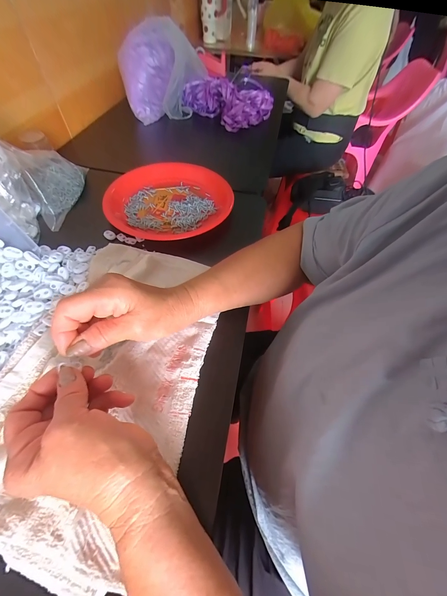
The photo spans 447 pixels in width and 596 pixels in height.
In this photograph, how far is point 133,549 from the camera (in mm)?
151

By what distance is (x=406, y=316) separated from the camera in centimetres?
18.8

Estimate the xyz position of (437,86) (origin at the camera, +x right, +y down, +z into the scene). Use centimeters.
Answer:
(121.3, -119.8, 139.8)

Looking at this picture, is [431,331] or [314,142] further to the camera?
[314,142]

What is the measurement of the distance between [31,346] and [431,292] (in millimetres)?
392

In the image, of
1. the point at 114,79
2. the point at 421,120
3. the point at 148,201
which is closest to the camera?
the point at 148,201

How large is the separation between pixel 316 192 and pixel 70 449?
1.021 m

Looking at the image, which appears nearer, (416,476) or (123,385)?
(416,476)

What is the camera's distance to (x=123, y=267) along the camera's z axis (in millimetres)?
376

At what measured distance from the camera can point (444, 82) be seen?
1.413 m

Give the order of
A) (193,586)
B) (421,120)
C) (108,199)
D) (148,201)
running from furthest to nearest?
(421,120)
(148,201)
(108,199)
(193,586)

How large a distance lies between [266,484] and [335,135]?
122.6 centimetres

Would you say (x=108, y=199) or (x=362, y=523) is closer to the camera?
(x=362, y=523)

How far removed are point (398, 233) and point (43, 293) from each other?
0.415 m

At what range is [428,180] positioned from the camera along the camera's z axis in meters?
0.206

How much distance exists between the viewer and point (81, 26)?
736 mm

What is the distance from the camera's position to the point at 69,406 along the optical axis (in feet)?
0.600

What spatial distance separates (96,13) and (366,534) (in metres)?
1.169

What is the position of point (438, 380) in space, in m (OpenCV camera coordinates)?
(0.144, 0.055, 0.165)

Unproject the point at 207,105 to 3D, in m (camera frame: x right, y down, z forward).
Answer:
(-0.046, -0.546, 0.700)

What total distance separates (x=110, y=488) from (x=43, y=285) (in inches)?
11.47

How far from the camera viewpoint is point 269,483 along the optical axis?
28.3 centimetres

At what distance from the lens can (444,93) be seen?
1.453m
